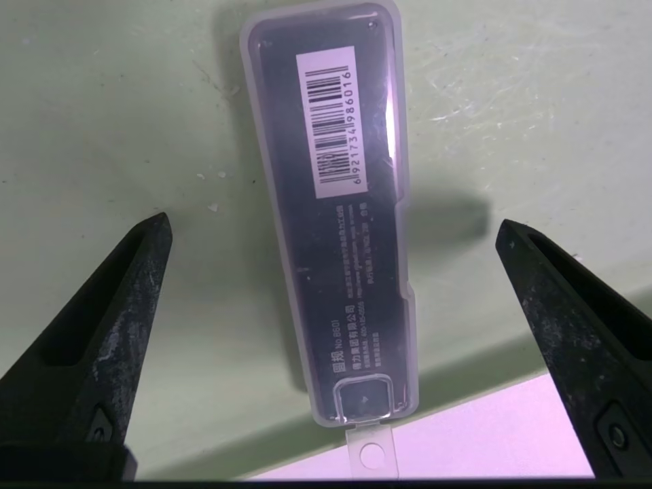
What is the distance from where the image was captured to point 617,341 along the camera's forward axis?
81 mm

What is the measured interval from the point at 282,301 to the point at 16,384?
0.269 ft

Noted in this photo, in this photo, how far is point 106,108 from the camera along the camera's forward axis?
0.111 m

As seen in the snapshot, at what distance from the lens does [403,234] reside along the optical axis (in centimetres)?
11.9

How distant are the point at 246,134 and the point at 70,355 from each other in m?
0.069

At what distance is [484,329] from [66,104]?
0.146 metres

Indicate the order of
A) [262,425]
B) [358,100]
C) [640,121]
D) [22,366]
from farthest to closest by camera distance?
[262,425] → [640,121] → [358,100] → [22,366]

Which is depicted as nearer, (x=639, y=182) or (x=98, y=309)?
(x=98, y=309)

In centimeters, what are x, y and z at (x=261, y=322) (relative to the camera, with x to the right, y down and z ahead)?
(-2.1, 2.6, 14.3)

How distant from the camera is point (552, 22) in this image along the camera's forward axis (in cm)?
11.5

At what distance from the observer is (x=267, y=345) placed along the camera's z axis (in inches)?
5.81

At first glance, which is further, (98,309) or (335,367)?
(335,367)

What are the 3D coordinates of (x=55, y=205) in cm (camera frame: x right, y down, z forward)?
(-7.7, -1.1, 12.0)

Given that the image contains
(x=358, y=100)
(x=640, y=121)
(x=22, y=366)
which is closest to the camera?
(x=22, y=366)

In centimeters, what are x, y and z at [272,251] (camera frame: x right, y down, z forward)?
(-1.6, 0.2, 13.3)

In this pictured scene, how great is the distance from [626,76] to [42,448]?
155 millimetres

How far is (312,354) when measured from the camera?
13.3 centimetres

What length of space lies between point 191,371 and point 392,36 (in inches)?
4.74

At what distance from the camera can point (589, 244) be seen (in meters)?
0.143

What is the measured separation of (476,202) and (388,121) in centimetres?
4.4

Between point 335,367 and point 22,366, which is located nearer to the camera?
point 22,366

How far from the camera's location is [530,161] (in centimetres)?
13.0

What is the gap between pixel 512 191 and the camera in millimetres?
133
